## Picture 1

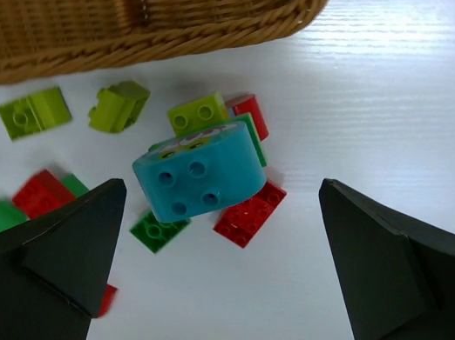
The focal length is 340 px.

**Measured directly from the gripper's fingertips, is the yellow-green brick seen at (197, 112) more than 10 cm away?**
No

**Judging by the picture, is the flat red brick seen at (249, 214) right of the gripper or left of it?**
Right

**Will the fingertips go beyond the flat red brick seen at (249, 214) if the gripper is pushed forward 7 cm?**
Yes

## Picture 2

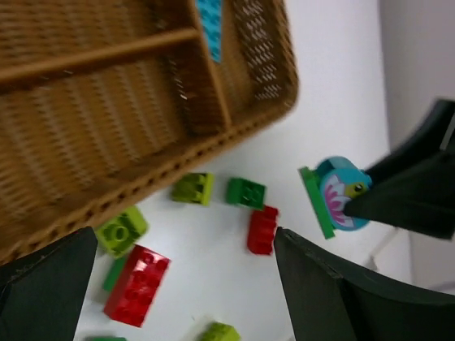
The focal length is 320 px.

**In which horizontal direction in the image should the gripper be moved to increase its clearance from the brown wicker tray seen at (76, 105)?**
Right

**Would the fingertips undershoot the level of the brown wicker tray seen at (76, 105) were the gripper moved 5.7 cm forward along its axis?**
Yes

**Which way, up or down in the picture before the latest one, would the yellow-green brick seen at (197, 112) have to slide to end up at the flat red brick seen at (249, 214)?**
Down

